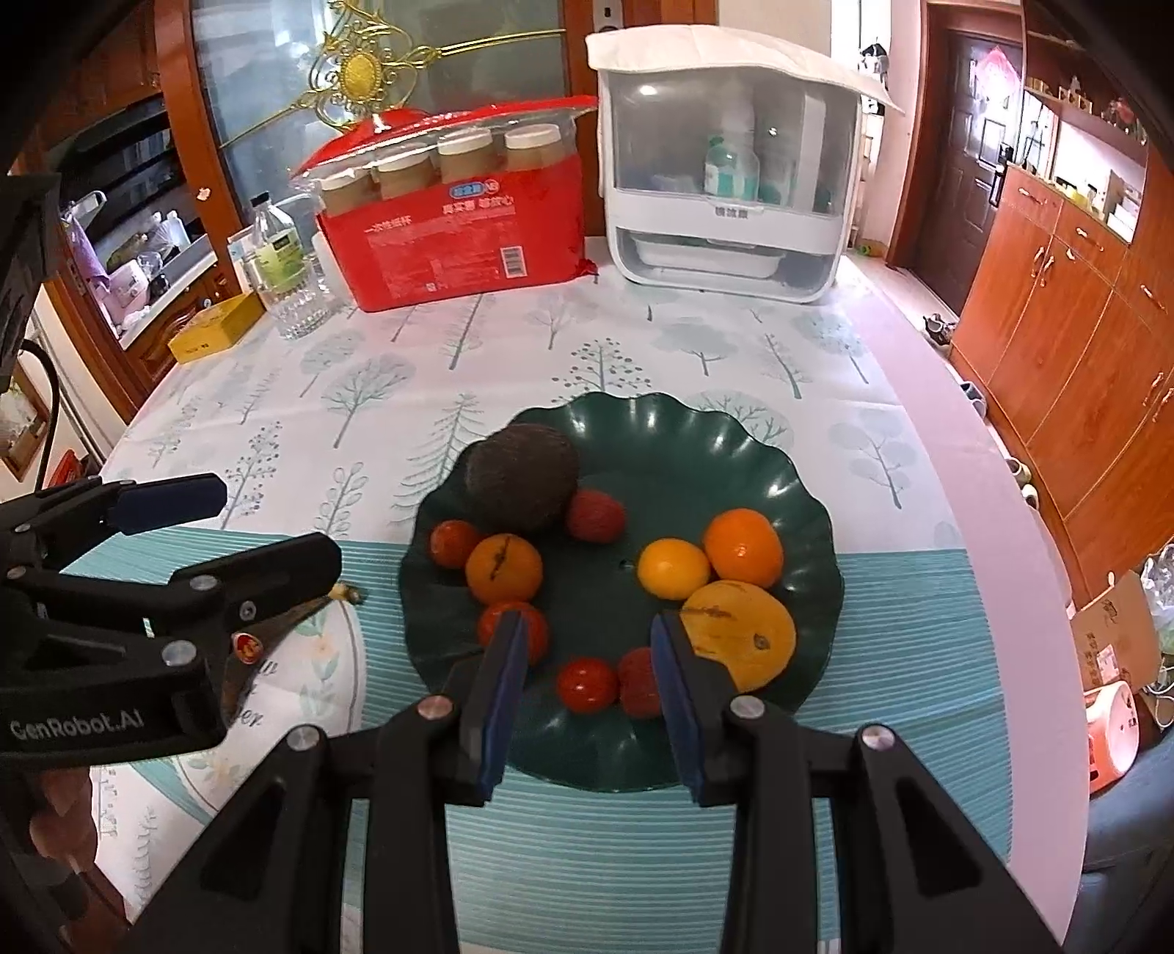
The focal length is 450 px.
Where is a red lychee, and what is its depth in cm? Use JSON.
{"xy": [596, 516], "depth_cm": 23.5}
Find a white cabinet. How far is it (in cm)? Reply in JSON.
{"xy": [734, 184], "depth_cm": 33.4}
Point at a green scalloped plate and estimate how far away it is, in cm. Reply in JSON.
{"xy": [771, 470], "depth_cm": 26.1}
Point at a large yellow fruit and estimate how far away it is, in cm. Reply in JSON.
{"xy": [742, 632], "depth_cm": 17.3}
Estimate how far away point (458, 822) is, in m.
0.174
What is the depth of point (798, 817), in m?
0.048
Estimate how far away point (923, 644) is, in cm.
20.5
